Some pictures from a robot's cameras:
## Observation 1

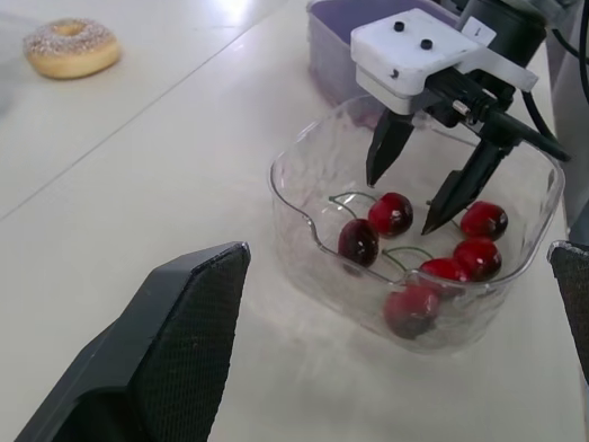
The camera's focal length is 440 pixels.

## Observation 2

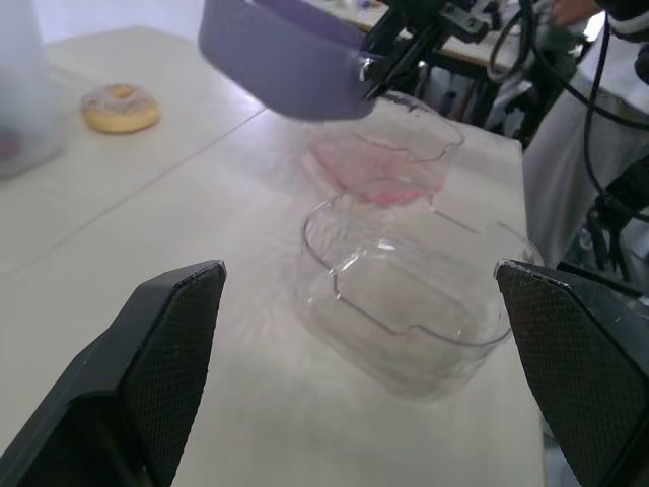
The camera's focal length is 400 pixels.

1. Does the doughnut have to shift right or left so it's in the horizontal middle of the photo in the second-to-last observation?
right
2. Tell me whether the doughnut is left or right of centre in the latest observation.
left
